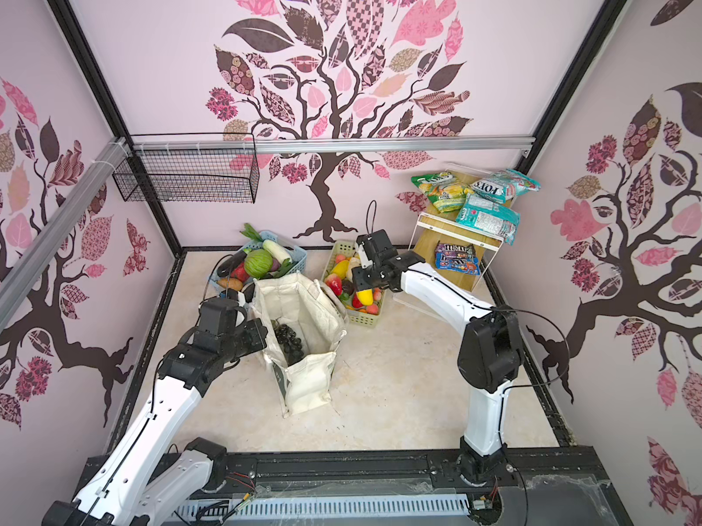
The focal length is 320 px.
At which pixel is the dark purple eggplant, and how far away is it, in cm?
(224, 270), 104.6 cm
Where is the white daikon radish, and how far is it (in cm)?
(281, 254), 114.4 cm
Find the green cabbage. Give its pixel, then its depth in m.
(258, 261), 1.037 m
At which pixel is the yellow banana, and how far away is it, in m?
(340, 269), 1.103 m
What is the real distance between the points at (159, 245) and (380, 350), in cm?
86.0
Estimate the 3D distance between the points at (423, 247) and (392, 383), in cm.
42.8
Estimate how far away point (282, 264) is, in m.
1.118
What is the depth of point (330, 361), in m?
0.722
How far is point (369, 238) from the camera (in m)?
0.737
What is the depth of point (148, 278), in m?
1.063
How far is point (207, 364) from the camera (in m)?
0.507
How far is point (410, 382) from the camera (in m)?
0.900
